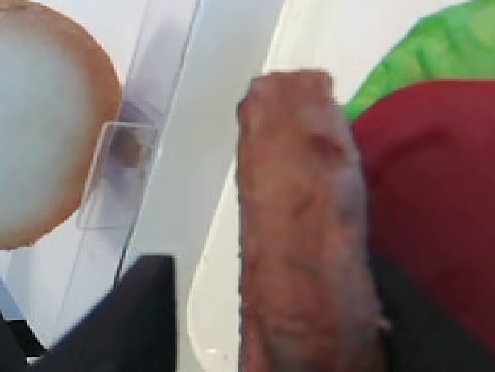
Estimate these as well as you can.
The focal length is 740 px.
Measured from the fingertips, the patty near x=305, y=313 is 30 millimeters away.
